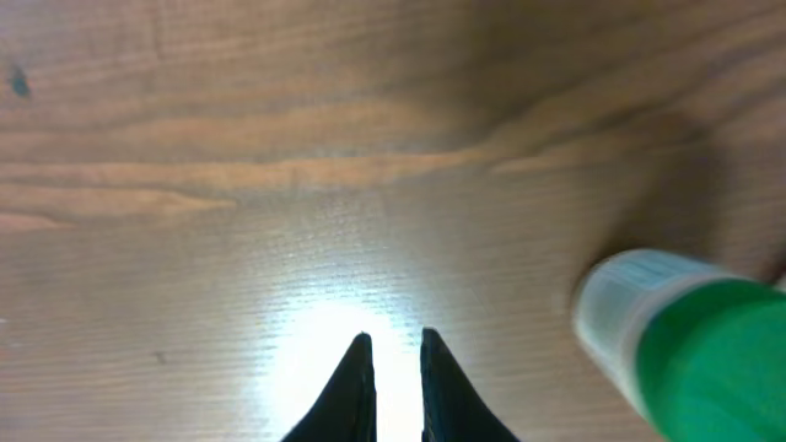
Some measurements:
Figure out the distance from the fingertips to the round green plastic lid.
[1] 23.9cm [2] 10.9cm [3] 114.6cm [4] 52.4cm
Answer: [2]
